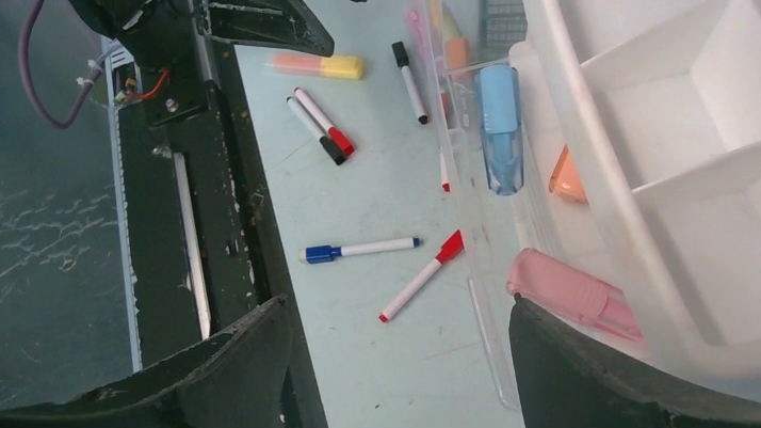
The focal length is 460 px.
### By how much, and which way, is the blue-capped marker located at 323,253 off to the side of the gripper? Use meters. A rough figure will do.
0.07 meters to the left.

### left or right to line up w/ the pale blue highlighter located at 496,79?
From what I can see, right.

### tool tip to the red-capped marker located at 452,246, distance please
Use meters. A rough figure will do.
roughly 0.26 meters

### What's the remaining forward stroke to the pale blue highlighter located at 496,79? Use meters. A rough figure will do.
Approx. 0.18 meters.

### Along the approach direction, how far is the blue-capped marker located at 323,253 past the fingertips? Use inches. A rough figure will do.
7 inches in the pointing direction.

